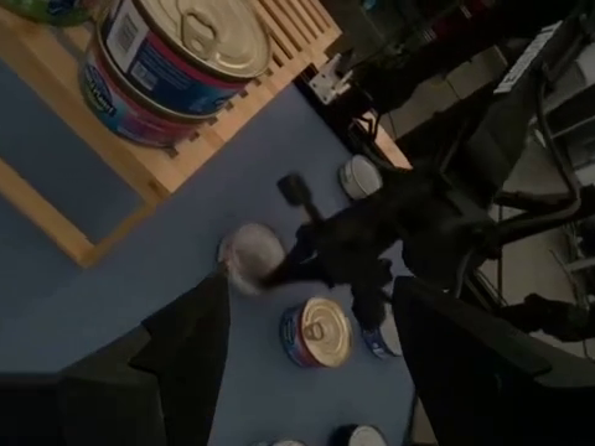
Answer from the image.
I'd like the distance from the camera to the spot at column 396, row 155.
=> 88.7 centimeters
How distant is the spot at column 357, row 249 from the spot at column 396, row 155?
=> 56.5 centimeters
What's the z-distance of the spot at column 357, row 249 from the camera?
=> 37.3 centimeters
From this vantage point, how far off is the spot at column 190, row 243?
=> 45.1 centimeters
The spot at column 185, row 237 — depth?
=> 44.8 centimeters
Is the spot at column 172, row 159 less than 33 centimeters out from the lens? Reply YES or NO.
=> YES
